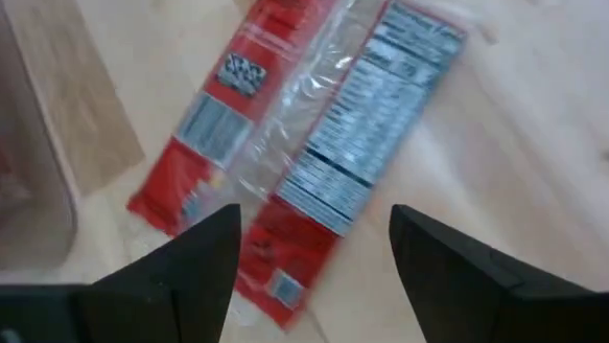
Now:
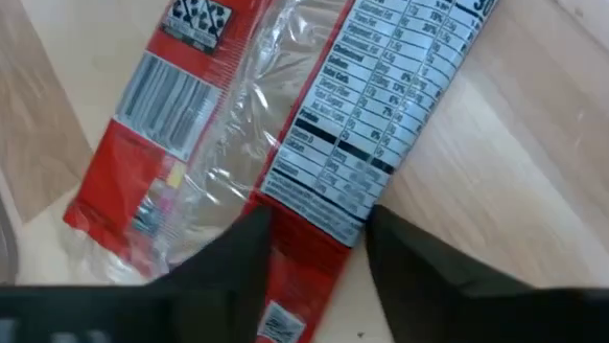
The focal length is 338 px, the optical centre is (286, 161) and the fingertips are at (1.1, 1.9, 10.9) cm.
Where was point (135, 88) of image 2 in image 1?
[192, 117]
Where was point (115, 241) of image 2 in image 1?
[164, 222]
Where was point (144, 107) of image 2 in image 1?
[198, 130]
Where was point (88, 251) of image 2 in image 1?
[143, 232]
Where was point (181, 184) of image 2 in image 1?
[219, 185]
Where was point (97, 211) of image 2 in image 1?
[154, 202]
